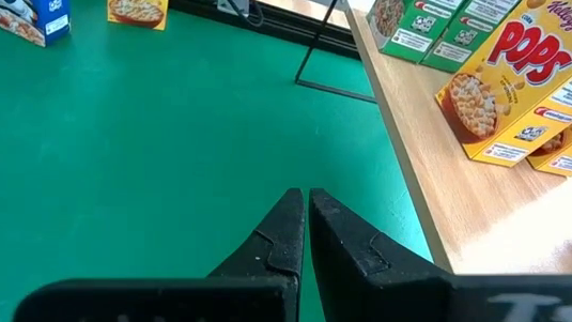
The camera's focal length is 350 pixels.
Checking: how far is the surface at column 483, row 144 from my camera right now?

The depth is 25.5 cm.

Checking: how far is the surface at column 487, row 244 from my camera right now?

The depth is 21.3 cm.

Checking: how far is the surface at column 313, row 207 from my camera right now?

The depth is 9.1 cm.

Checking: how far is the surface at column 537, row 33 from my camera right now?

The depth is 23.0 cm.

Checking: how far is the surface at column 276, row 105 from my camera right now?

The depth is 45.9 cm.

